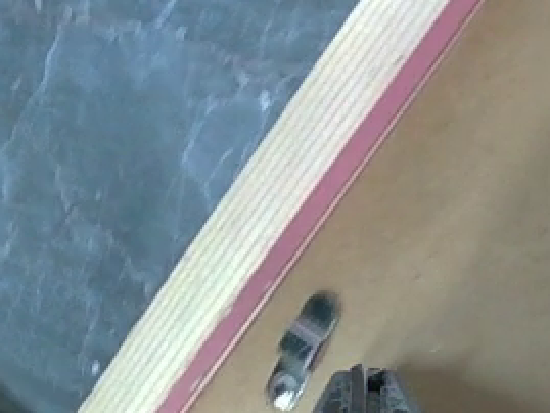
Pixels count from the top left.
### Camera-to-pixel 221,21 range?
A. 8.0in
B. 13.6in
A

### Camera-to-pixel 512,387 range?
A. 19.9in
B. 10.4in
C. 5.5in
C

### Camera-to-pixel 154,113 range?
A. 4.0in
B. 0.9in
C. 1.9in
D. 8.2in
D

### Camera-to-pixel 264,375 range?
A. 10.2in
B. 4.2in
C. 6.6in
C

